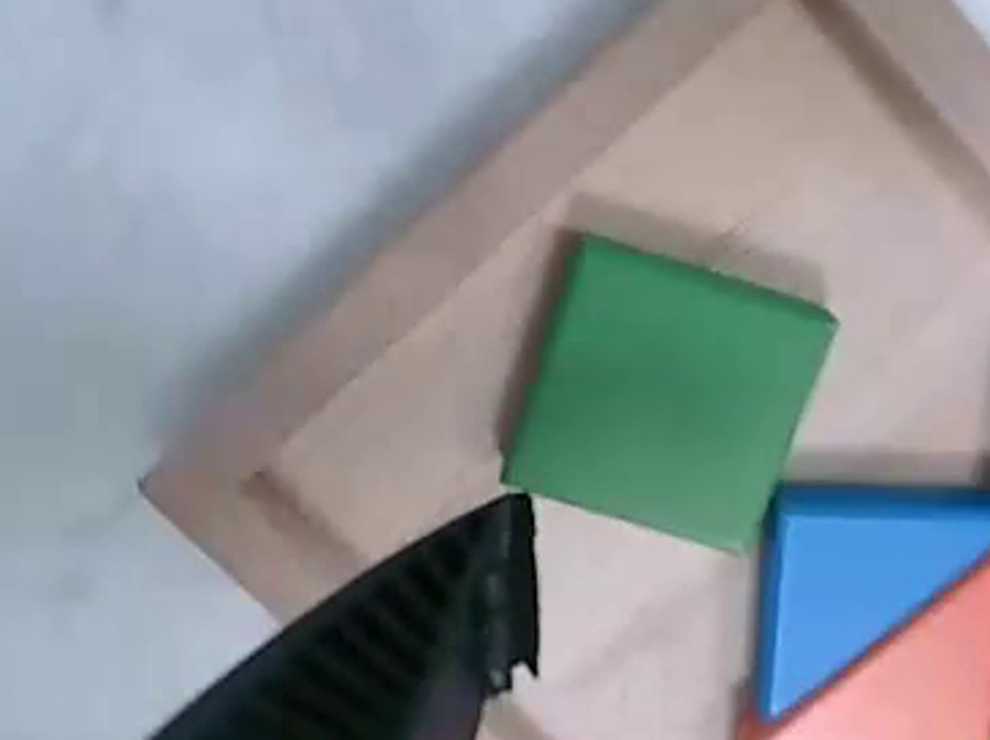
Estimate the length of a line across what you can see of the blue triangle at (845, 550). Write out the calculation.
Actual span ≈ 2.6 cm
Opposite edges: (796, 486), (904, 626)
Apparent span = √((904 − 796)² + (626 − 486)²) = 177 px
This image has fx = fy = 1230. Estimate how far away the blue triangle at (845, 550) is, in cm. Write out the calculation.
Depth = focal length × actual span ÷ apparent span = 1230 × 2.6 ÷ 177 = 18.1 cm
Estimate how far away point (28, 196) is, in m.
0.166
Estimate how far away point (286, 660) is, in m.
0.101
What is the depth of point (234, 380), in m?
0.172
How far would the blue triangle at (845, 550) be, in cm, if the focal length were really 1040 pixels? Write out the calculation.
Depth = focal length × actual span ÷ apparent span = 1040 × 2.6 ÷ 177 = 15.3 cm
